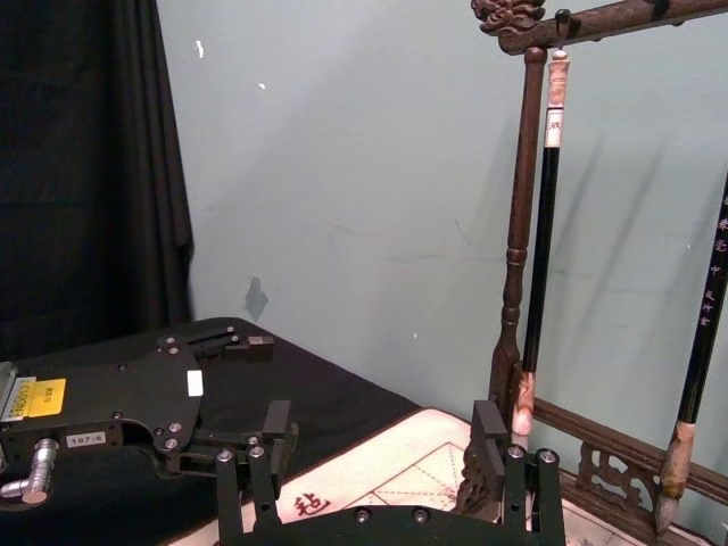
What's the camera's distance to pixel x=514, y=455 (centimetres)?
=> 14 centimetres
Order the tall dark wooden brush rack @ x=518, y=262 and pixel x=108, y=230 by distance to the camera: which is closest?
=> the tall dark wooden brush rack @ x=518, y=262
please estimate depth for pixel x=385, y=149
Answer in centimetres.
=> 48 centimetres
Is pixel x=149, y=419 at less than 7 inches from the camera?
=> nope
